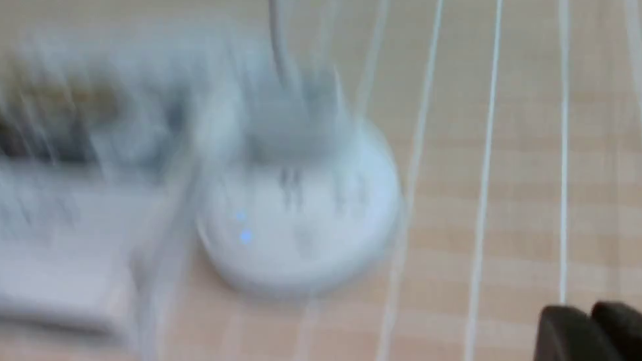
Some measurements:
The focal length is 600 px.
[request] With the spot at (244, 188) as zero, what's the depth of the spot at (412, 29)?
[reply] by 0.07 m
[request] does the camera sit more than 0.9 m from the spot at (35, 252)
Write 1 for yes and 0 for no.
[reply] 0
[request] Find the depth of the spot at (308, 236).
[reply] 0.37 m or so.
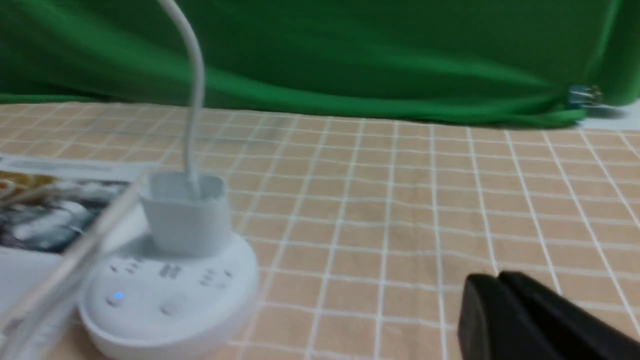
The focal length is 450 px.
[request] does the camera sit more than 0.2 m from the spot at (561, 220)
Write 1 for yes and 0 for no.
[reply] 1
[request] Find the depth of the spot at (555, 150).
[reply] 0.55 m or so.
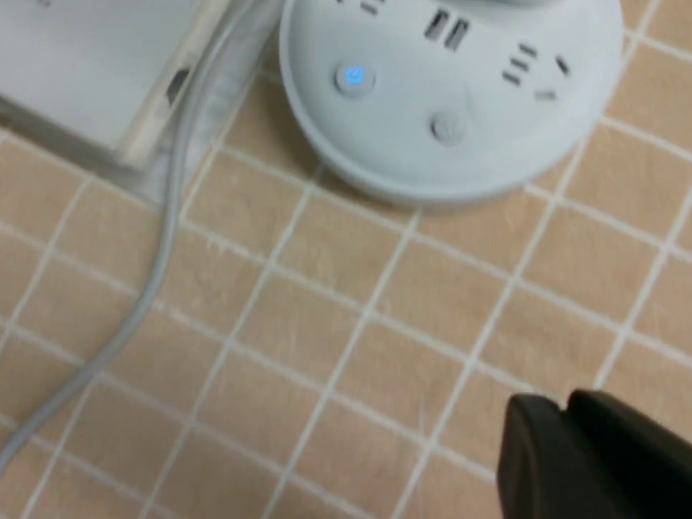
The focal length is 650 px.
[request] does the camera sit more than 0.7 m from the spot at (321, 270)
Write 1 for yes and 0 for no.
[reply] 0
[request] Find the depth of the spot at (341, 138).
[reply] 0.27 m or so.
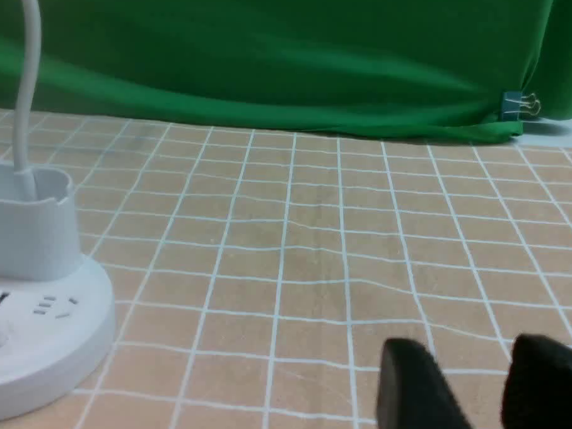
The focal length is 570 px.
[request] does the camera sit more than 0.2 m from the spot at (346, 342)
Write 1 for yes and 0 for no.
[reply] 1
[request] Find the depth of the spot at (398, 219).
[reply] 0.48 m or so.
